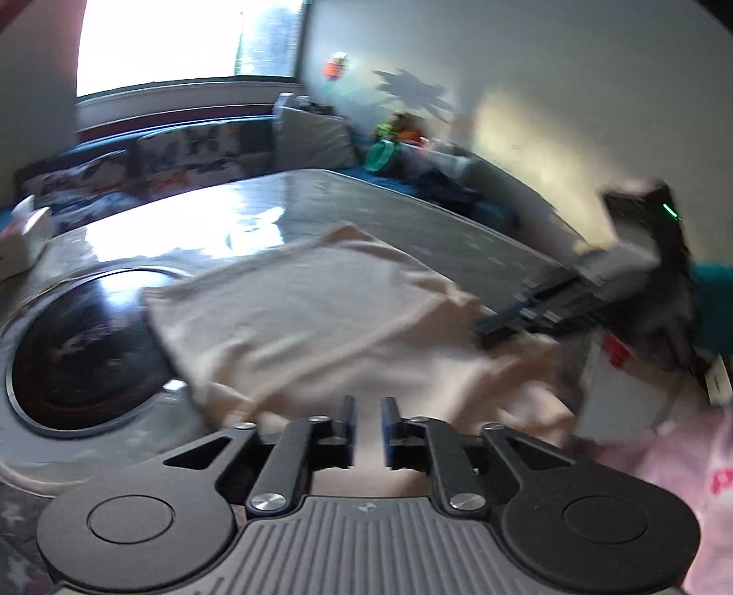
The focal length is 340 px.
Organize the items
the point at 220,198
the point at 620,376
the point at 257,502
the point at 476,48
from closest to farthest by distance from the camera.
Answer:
1. the point at 257,502
2. the point at 220,198
3. the point at 620,376
4. the point at 476,48

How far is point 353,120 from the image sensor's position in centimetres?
250.9

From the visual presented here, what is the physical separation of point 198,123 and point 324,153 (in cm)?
90.8

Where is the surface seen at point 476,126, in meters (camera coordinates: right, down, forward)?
(0.722, -1.303, 1.921)

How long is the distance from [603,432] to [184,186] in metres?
2.421

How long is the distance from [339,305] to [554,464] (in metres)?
0.265

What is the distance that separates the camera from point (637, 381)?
1.443 m

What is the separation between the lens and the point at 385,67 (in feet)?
6.907

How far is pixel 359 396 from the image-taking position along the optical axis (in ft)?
0.768

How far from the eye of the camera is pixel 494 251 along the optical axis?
513 millimetres

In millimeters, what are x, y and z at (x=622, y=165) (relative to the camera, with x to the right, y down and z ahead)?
(1466, -900, 1400)

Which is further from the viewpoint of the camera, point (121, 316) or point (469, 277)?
point (469, 277)

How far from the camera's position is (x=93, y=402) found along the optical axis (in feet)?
0.629

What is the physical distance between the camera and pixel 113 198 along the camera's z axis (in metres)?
1.235

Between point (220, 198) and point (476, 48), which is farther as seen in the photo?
point (476, 48)

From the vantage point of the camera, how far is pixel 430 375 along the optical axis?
0.262 metres

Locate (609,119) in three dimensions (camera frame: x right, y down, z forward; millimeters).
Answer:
(1395, -1168, 1326)

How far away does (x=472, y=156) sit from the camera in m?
2.041

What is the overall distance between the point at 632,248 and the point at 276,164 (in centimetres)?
227.1

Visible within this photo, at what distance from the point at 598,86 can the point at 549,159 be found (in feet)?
2.027

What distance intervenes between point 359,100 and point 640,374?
9.368ft

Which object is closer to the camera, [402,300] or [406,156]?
[402,300]

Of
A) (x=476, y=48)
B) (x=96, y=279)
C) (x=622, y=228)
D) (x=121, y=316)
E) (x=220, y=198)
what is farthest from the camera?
(x=476, y=48)
